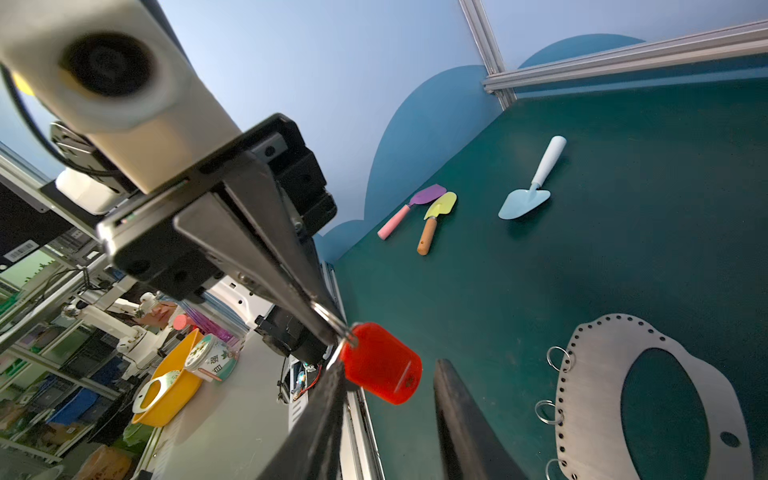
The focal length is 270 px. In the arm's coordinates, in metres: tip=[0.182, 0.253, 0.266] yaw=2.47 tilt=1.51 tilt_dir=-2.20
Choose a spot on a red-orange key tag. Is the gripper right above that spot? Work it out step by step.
Red-orange key tag: pixel (382, 365)
Where the gripper would land: (405, 394)
Error right in the image ~ -0.004 m
Error up in the image ~ 0.006 m
Image right, in the arm's axes = (cos(yaw), sin(yaw)) = (cos(2.47), sin(2.47)) = (-0.783, 0.622)
Image up, in the arm's axes = (-sin(yaw), cos(yaw)) = (-0.622, -0.783)
Move = error right * image right + error up * image up = -0.004 * (-0.783, 0.622) + 0.006 * (-0.622, -0.783) = (-0.001, -0.007) m
Goal = tip + move = (0.182, 0.253) + (-0.001, -0.007) = (0.181, 0.246) m
Length of the move = sqrt((-0.001)**2 + (-0.007)**2) = 0.007 m
Lined up (within 0.02 m)? 0.007 < 0.02, so yes
